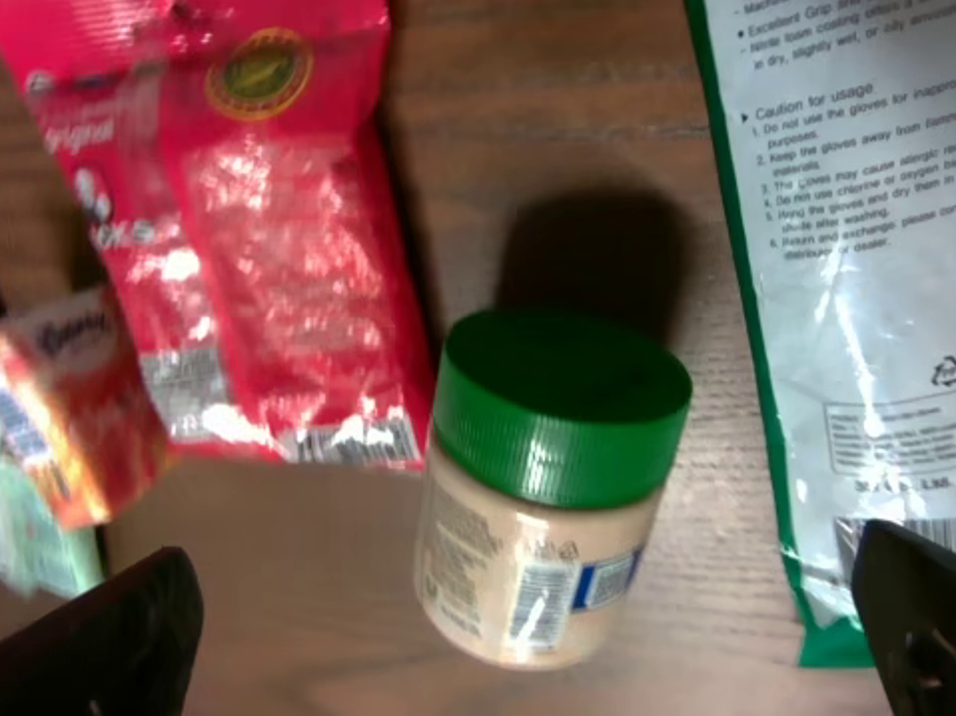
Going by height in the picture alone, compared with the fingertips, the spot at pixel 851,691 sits lower.
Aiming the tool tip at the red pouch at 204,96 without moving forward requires 8.1 cm left and 6.2 cm up.
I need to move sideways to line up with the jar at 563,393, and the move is 1.2 cm right.
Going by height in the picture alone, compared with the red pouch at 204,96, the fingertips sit lower.
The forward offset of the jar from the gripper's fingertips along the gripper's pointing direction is 6.2 cm.
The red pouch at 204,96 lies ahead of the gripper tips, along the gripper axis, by 11.0 cm.
